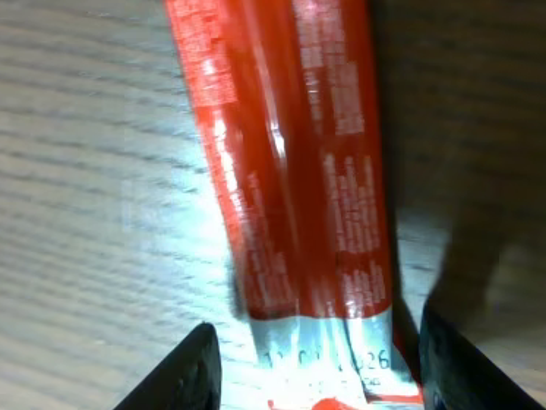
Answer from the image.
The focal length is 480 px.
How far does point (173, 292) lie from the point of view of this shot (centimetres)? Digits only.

10.8

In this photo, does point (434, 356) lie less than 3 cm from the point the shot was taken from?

no

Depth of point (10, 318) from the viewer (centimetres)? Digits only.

12.7

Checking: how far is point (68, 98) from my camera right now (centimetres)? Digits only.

9.4

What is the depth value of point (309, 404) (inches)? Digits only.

4.0

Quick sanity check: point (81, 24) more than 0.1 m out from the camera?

no

